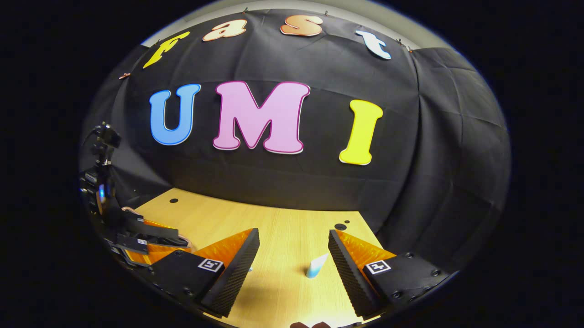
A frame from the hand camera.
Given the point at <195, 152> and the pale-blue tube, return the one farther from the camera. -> the point at <195, 152>
